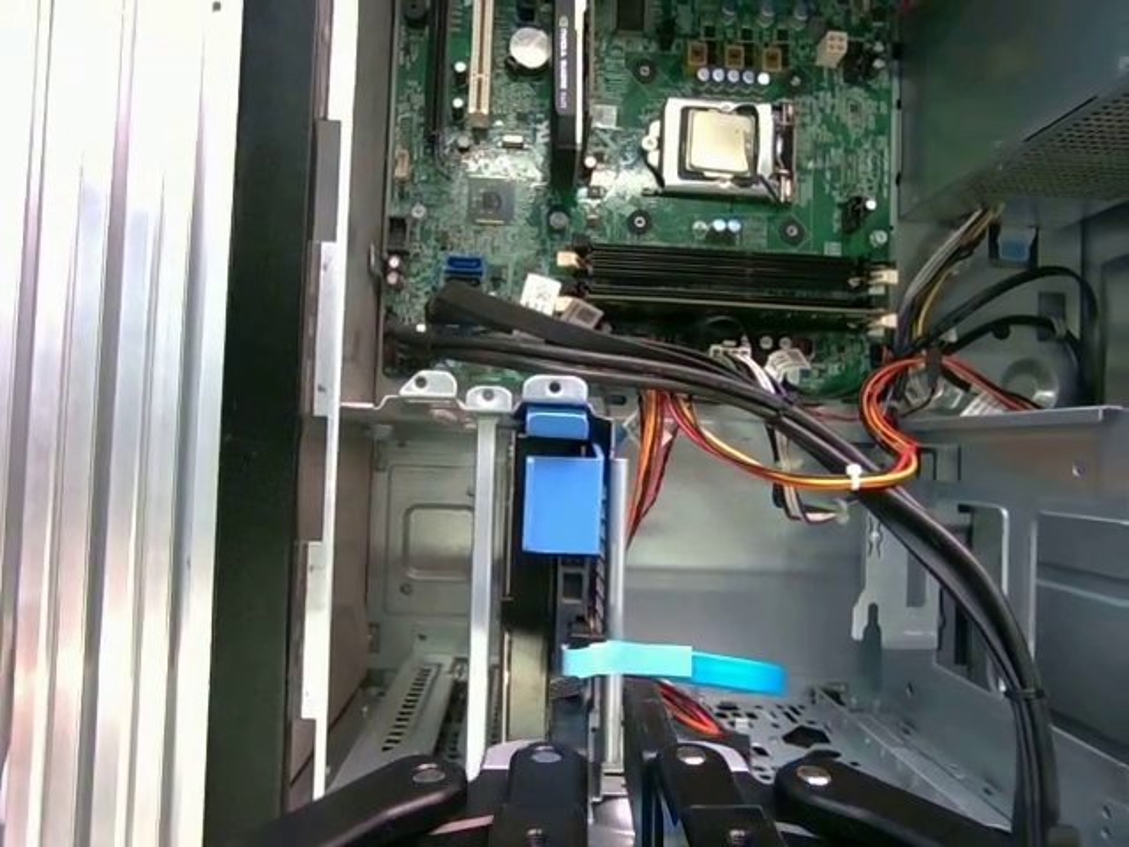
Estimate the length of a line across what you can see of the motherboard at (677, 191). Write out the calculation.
Real size: about 24.6 cm
Opposite edges: (390, 187), (890, 194)
Apparent size = sqrt((890 - 390)^2 + (194 - 187)^2) = 500 px
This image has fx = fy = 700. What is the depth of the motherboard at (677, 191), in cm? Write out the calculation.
Distance from the camera = focal length * real size / apparent size = 700 * 24.6 / 500 = 34.4 cm
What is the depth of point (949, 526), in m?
0.347
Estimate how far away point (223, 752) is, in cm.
16.6
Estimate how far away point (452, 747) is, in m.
0.240
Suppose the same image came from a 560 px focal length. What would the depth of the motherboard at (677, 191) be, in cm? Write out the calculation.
Distance from the camera = focal length * real size / apparent size = 560 * 24.6 / 500 = 27.6 cm
